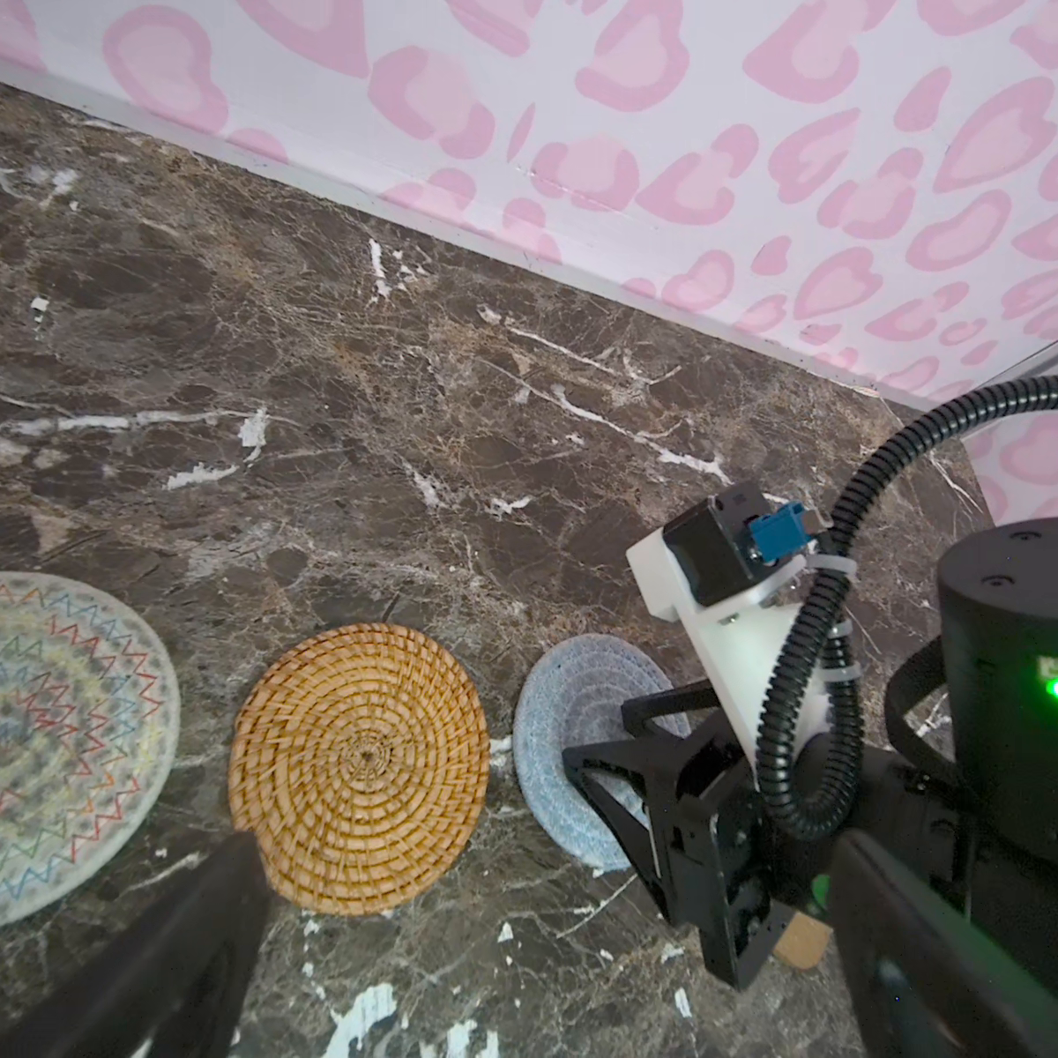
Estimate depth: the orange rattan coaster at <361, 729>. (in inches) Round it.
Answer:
It's 10 in away.
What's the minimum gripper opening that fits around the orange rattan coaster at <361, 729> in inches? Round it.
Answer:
That'd be about 4 in.
